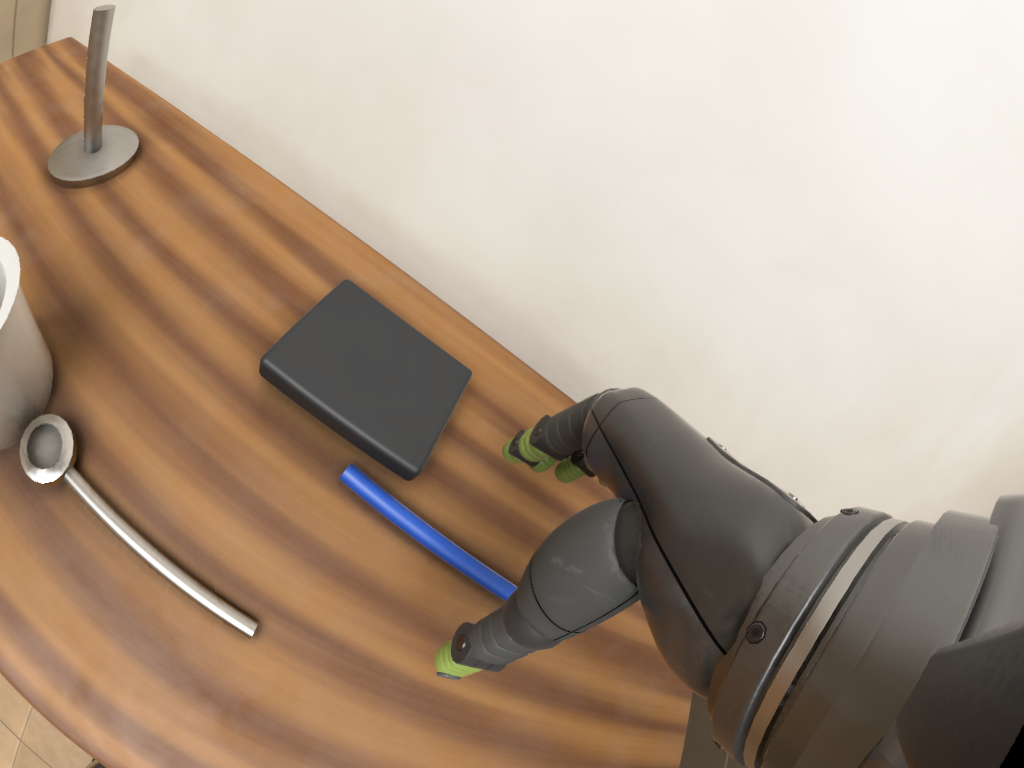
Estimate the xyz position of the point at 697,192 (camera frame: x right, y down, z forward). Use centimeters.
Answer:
(18.4, -19.0, 34.7)

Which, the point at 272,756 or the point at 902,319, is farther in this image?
the point at 902,319

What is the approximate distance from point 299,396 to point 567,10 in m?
0.388

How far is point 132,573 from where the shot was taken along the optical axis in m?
0.118

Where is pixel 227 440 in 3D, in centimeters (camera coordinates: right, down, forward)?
(-15.3, 3.0, 18.2)

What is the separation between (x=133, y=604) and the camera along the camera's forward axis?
11.1cm

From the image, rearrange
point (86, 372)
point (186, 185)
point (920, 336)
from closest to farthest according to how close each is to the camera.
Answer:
point (86, 372) < point (186, 185) < point (920, 336)

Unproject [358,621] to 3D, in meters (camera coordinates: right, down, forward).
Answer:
(-0.079, 0.123, 0.177)

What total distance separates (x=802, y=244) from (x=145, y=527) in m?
0.569

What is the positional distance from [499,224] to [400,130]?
0.159 meters

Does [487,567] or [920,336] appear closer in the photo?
[487,567]

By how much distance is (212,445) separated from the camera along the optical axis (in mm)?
175

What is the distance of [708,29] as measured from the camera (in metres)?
0.235

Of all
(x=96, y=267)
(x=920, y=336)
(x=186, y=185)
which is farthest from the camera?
(x=920, y=336)

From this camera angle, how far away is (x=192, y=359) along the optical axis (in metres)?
0.187

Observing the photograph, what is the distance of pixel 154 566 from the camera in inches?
4.83

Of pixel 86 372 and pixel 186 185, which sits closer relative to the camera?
pixel 86 372

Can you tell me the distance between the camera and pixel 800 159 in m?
0.285

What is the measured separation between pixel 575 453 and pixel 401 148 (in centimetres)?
38.6

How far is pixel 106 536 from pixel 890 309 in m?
0.702

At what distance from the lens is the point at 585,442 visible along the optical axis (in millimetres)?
129

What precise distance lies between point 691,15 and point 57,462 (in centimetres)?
53.5

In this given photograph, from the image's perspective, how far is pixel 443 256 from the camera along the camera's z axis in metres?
0.483
